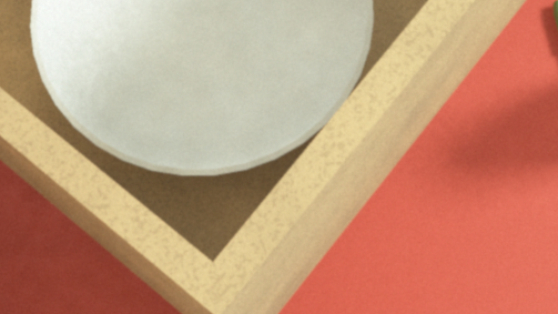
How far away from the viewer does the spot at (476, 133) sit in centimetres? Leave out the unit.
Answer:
46.6
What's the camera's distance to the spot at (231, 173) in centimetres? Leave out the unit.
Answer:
45.5
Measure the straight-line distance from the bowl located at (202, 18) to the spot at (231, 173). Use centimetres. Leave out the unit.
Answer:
8.7
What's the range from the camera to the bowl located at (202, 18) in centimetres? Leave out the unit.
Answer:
47.4
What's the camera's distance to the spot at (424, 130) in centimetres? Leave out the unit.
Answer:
46.6
